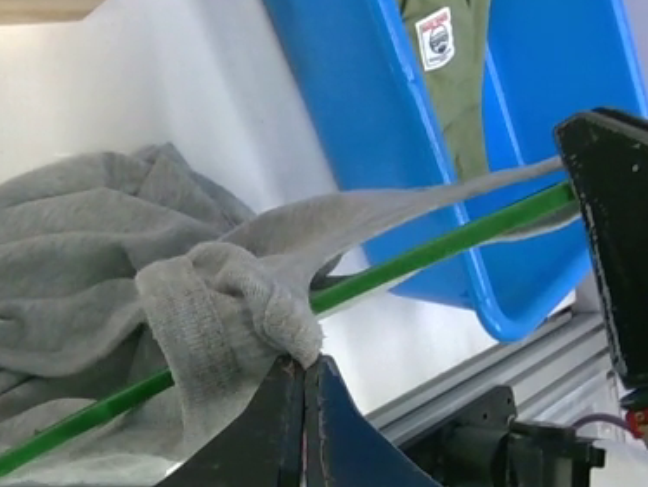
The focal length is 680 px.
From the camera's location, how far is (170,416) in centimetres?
18.7

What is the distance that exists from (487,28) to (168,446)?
0.587m

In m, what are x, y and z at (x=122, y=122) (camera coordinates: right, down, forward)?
(-0.126, -0.075, 0.423)

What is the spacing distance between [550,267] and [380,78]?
0.687 feet

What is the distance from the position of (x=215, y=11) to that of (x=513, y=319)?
298 millimetres

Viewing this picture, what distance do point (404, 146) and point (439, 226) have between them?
0.197 feet

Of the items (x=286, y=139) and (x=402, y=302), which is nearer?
(x=286, y=139)

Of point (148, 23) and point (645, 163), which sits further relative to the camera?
point (148, 23)

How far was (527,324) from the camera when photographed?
0.480 metres

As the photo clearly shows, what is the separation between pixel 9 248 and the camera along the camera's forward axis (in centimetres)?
33.8

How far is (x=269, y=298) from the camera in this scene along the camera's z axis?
0.153 metres

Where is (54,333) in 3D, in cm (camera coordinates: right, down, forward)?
(-12.8, 4.3, 31.4)

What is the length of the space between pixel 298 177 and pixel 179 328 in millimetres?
359

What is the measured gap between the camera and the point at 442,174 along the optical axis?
1.406 ft

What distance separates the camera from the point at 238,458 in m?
0.087

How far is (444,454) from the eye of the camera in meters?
0.573

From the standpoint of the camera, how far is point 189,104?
45.6cm

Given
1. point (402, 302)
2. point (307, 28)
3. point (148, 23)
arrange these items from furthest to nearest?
point (402, 302), point (307, 28), point (148, 23)

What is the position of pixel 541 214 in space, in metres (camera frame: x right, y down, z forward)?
(0.067, -0.009, 0.214)

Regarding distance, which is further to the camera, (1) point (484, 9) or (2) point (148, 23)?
(1) point (484, 9)

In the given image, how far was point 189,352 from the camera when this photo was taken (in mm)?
161

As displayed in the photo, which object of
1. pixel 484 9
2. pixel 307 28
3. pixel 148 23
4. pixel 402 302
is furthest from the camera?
pixel 484 9
